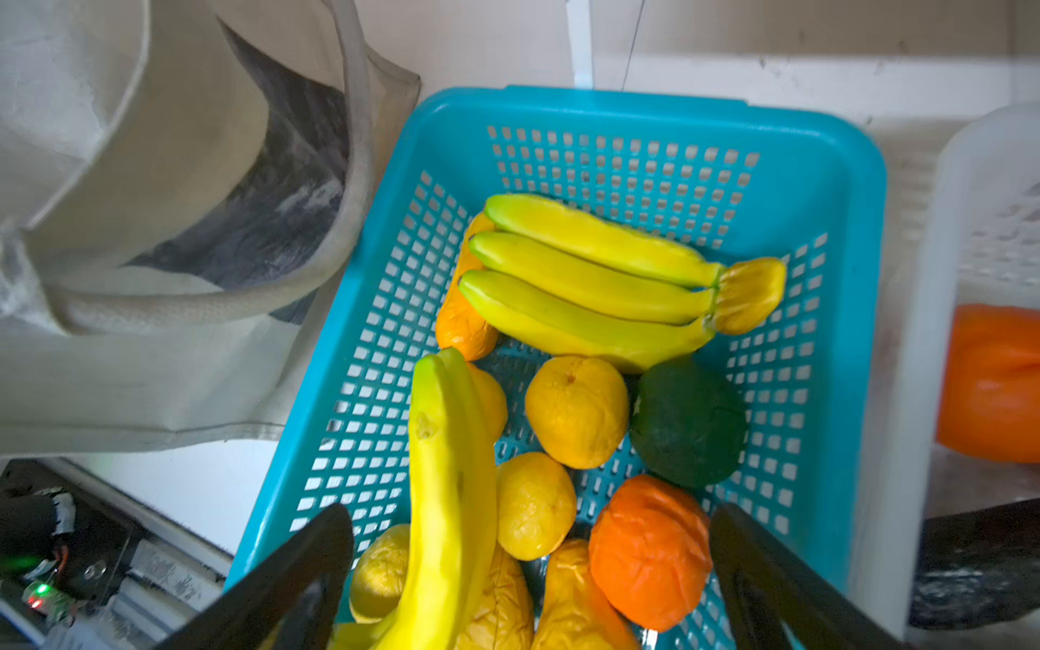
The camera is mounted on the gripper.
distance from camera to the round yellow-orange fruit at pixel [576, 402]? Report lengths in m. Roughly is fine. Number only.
0.22
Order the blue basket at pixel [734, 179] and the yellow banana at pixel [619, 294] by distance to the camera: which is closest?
blue basket
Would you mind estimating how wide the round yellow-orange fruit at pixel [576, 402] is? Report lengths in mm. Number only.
63
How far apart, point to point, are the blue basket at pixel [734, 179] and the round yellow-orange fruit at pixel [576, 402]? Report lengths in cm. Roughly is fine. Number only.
15
